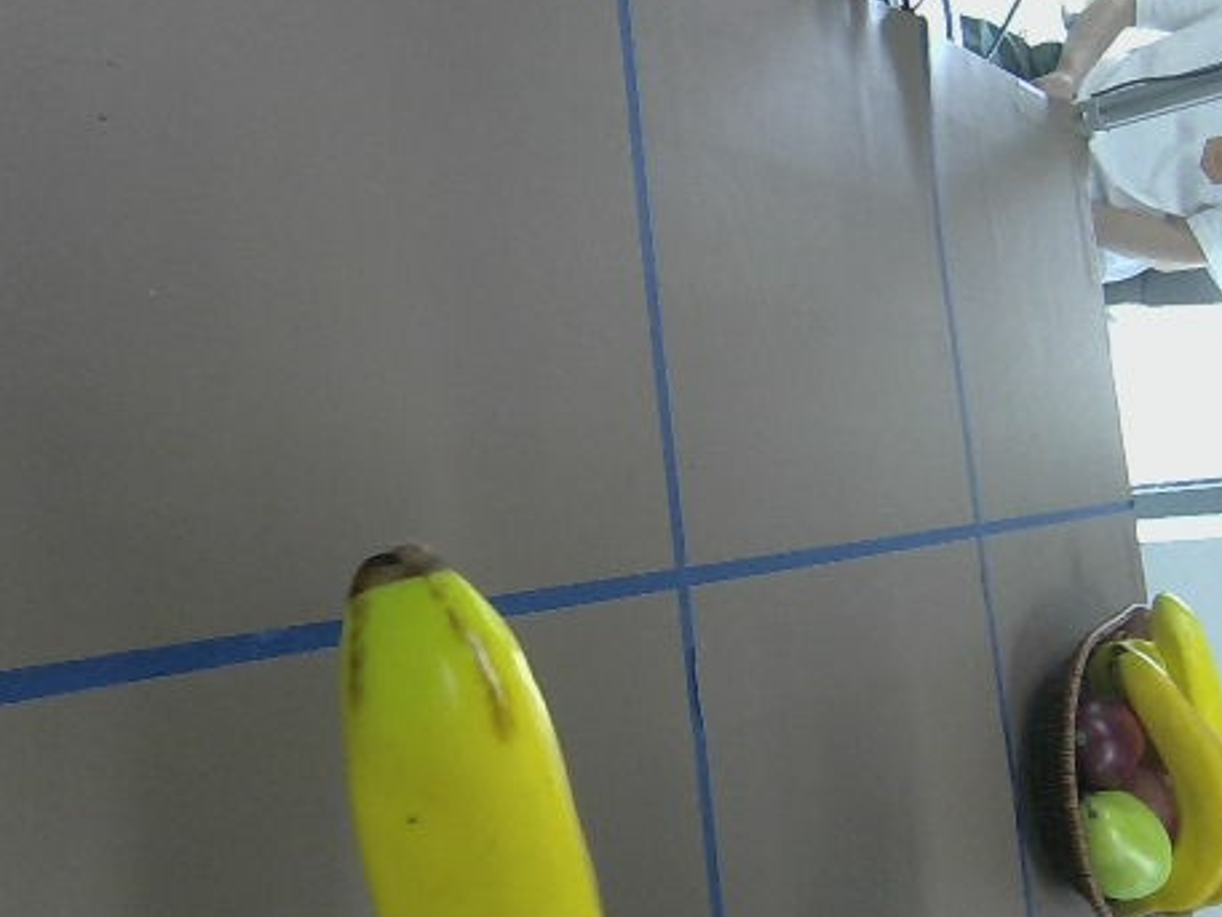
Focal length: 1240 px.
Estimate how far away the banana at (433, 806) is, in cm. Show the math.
Real span ~ 3.5 cm
Edge pixels: (357, 824), (565, 775)
Span in pixels = sqrt((565 - 357)**2 + (824 - 775)**2) = 214 px
Depth = focal length * real span / span in pixels = 1240 * 3.5 / 214 = 20.3 cm
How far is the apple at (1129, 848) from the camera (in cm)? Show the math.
Real span ~ 7.6 cm
Edge pixels: (1120, 791), (1138, 897)
Span in pixels = sqrt((1138 - 1120)**2 + (897 - 791)**2) = 108 px
Depth = focal length * real span / span in pixels = 1240 * 7.6 / 108 = 87.3 cm
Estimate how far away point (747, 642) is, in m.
0.673
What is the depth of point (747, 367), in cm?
71.4
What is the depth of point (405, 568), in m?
0.211
